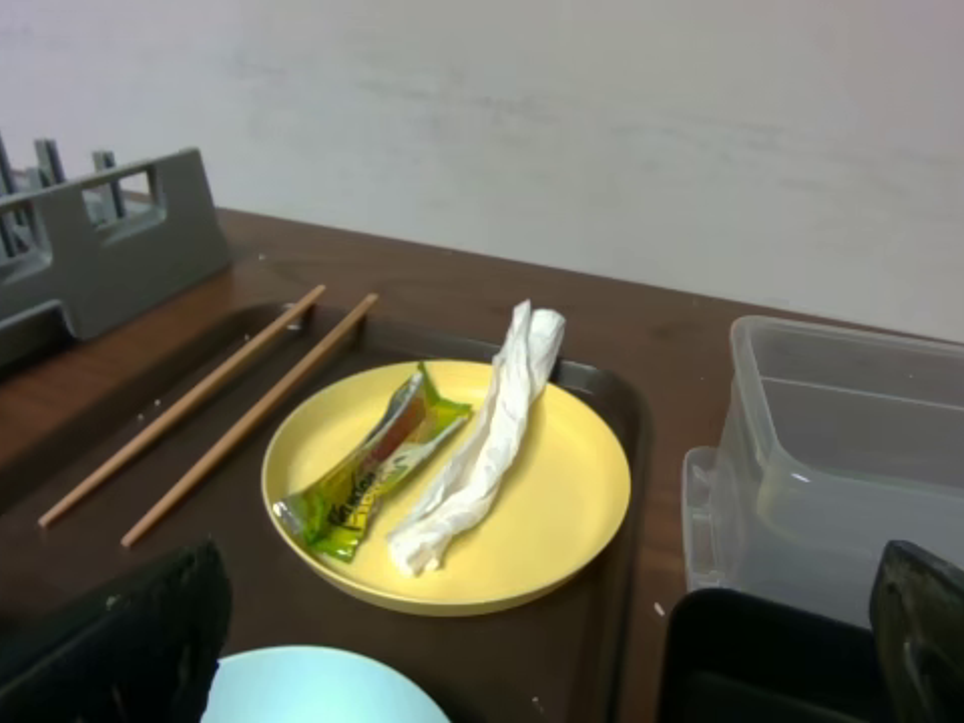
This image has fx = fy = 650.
A gripper heading camera-right to come level with the green wrapper halts here. Which error is this, overshot or stopped short?
Options: stopped short | overshot
overshot
If horizontal pixel positions are counted from the image's right edge, is the green wrapper's value smaller or larger than the gripper's?
Options: larger | smaller
larger
